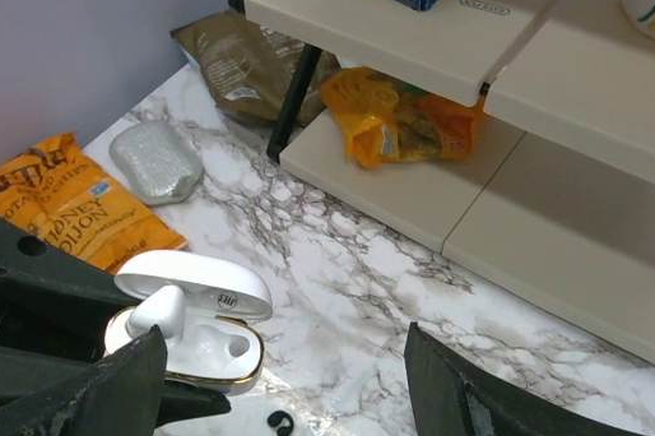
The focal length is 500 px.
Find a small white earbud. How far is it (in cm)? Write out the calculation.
Position in the image: (163, 310)
Edges: (136, 308), (185, 314)
Size in the image = √((185 − 136)² + (314 − 308)²) = 49 px
Physical size ≈ 1.5 cm
Distance from the camera = focal length × physical size / size in the image = 500 × 1.5 / 49 = 15.3 cm
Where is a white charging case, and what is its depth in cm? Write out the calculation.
Position in the image: (196, 297)
Edges: (176, 380), (201, 257)
Size in the image = √((201 − 176)² + (380 − 257)²) = 126 px
Physical size ≈ 4.2 cm
Distance from the camera = focal length × physical size / size in the image = 500 × 4.2 / 126 = 16.7 cm
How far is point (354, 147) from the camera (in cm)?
55.2
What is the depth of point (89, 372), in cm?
11.0
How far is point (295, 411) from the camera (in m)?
0.491
